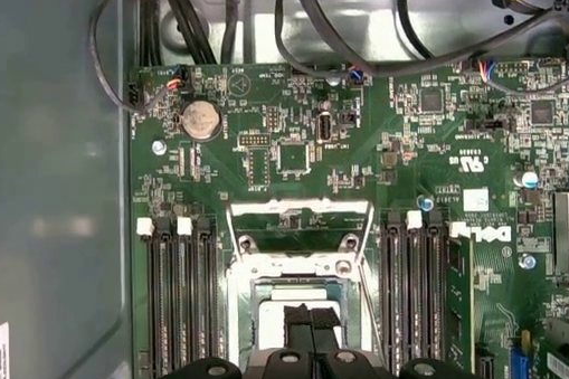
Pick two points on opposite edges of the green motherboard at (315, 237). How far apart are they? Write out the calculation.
Actual span: about 21.9 cm
Opposite edges: (139, 237), (560, 237)
Span in the image = 560 - 139 = 421 px
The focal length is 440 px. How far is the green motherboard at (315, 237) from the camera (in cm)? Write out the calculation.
Depth = focal length * actual span / span in the image = 440 * 21.9 / 421 = 22.9 cm
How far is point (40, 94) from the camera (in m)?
0.159
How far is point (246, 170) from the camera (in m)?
0.238
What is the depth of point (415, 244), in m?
0.230
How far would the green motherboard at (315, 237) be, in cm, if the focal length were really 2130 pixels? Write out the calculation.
Depth = focal length * actual span / span in the image = 2130 * 21.9 / 421 = 110.8 cm
